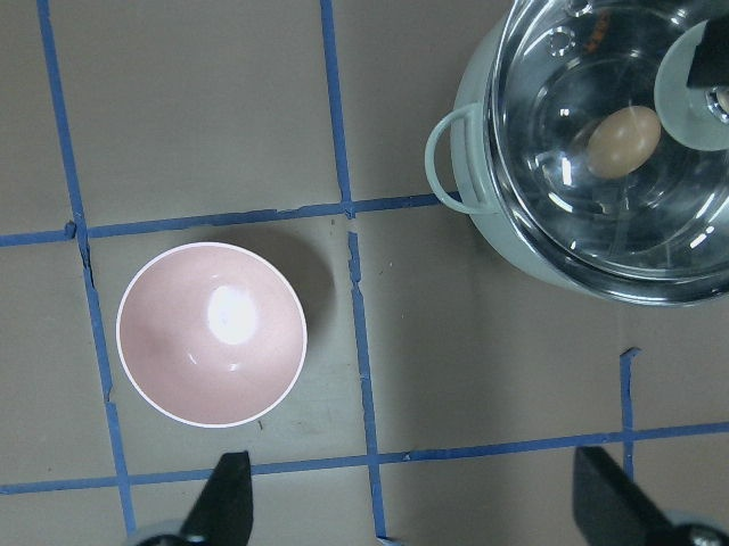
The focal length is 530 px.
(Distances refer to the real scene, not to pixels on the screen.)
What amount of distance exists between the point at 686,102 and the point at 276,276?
302 millimetres

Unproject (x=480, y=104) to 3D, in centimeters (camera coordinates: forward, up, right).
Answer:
(33.0, 10.7, 7.0)

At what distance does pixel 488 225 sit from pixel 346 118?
0.157 m

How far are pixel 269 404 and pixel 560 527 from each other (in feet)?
1.015

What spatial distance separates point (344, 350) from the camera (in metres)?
0.481

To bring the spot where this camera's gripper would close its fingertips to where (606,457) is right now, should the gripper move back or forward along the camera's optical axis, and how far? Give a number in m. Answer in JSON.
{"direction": "back", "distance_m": 0.024}

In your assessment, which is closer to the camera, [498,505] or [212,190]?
[212,190]

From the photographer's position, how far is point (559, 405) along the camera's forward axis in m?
0.487

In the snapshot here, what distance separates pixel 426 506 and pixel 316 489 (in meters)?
0.106

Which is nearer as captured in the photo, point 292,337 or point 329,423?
point 292,337

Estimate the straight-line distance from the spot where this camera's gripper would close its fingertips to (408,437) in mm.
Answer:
346

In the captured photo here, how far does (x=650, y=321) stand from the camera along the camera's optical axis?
0.476 m

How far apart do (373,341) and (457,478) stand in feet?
0.506

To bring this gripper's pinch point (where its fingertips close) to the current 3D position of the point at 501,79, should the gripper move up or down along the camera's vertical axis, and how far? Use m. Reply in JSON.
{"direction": "up", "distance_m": 0.177}

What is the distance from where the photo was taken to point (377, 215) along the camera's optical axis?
1.523ft

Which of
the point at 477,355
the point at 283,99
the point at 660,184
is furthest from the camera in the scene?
the point at 477,355

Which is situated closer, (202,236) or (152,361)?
(152,361)

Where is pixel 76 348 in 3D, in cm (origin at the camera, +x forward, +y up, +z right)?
(48.2, -6.7, -26.6)

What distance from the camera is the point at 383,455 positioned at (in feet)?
1.623

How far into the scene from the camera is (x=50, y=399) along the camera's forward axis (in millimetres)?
489

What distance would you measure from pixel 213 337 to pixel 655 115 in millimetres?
395

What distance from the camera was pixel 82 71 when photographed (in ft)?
1.472

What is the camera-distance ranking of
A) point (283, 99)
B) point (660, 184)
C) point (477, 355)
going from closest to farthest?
point (660, 184), point (283, 99), point (477, 355)

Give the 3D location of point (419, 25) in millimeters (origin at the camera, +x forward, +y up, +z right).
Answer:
(442, 209, 44)

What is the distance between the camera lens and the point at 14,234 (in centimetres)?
46.8

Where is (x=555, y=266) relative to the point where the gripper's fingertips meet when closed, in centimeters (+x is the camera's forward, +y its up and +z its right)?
(17.8, 6.3, 10.8)

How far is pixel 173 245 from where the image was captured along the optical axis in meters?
0.469
